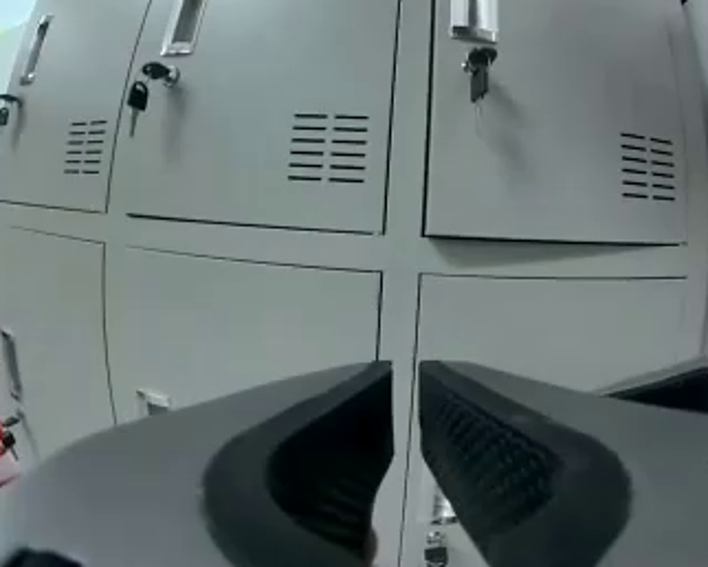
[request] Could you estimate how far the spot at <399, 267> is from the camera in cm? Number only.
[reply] 27.0
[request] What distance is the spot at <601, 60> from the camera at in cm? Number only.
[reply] 20.0
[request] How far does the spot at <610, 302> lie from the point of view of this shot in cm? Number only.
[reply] 24.7
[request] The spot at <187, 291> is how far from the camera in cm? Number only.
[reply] 30.6
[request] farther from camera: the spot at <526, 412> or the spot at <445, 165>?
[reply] spot at <445, 165>
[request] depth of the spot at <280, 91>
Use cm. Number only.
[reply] 25.9
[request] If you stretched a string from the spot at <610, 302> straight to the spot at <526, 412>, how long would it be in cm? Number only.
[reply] 25.4
